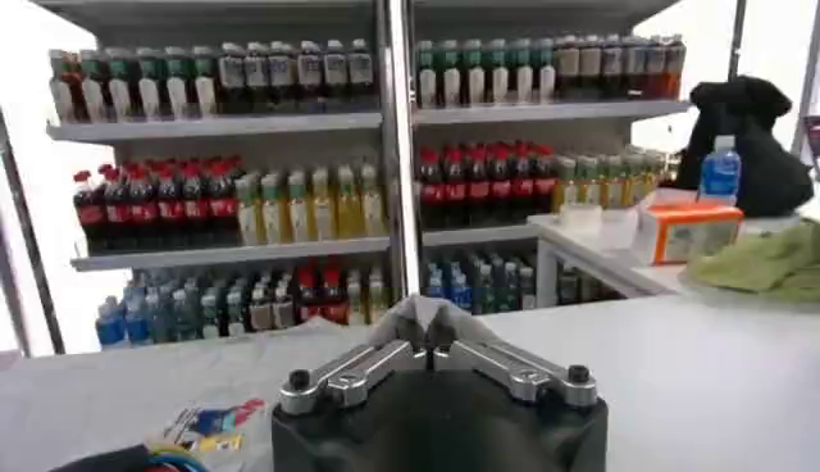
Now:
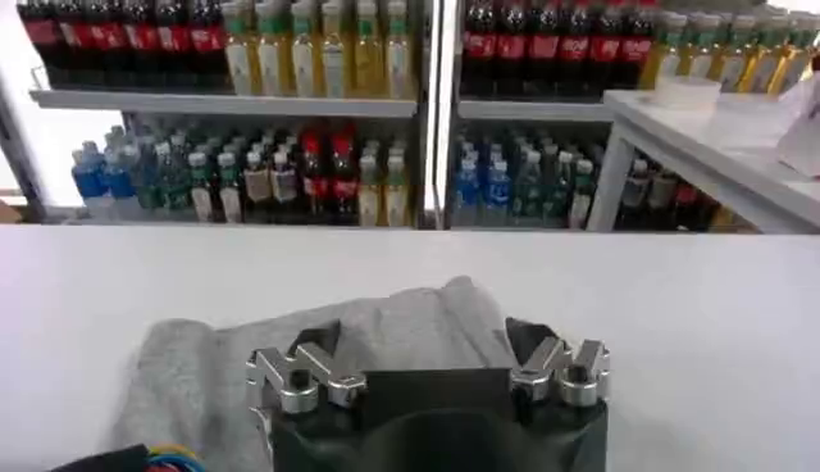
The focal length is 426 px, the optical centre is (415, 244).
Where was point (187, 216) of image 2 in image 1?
hidden
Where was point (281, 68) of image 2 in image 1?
[281, 222]
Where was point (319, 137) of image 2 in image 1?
[311, 272]
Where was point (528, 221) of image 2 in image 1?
hidden
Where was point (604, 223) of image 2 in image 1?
hidden
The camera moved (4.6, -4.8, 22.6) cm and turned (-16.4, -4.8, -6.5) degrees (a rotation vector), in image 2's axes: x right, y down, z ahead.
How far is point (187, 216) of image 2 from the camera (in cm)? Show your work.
Same point in image 1: hidden, so can't triangulate
Estimated depth: about 108.2 cm
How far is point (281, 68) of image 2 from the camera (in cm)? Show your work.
Same point in image 1: (281, 222)
Lens distortion: small
Without the rotation = (281, 222) rotated by (16.4, 4.8, 6.5) degrees = (323, 82)
Disparity in x = 323 - 281 = 42 px
Pixels from centre = 323 - 415 = -92 px
Depth = (focal length * move right - pixels from centre * move ahead) / disparity = (426 * 4.6 - (-92) * 22.6) / 42 = (1959.6 - (-2079.2)) / 42 = 4038.8 / 42 = 96.2 cm
